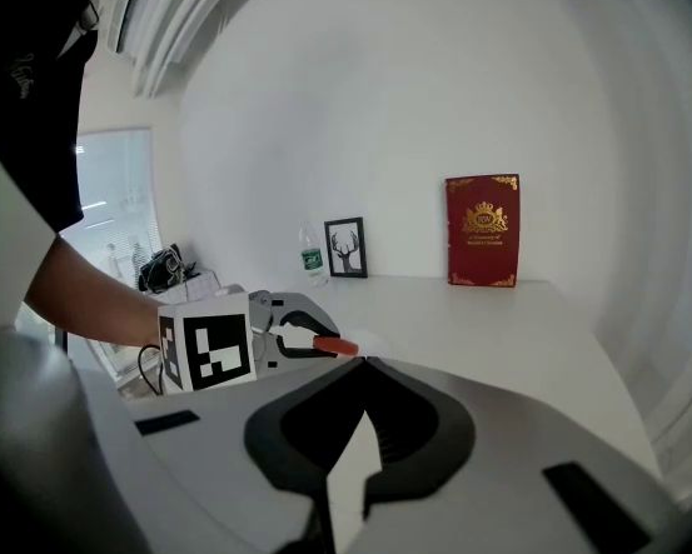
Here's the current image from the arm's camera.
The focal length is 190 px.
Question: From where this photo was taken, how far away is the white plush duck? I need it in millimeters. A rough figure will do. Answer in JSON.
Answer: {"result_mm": null}

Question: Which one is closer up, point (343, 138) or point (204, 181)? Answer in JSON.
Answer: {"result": "point (343, 138)"}

